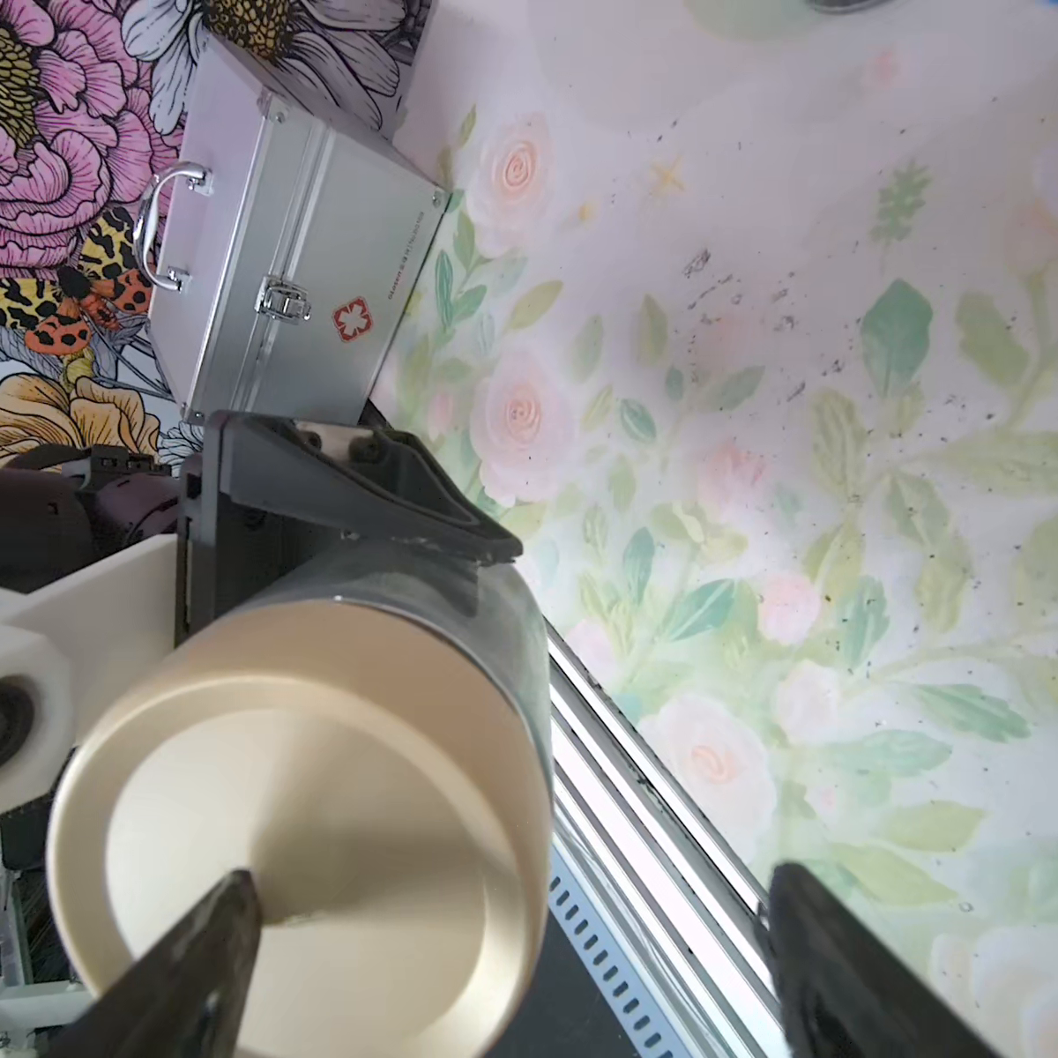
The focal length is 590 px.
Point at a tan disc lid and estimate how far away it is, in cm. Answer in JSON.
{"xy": [318, 751], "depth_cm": 8.4}
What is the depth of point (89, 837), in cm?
9.0
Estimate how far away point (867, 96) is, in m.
0.301
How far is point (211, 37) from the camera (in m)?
0.455
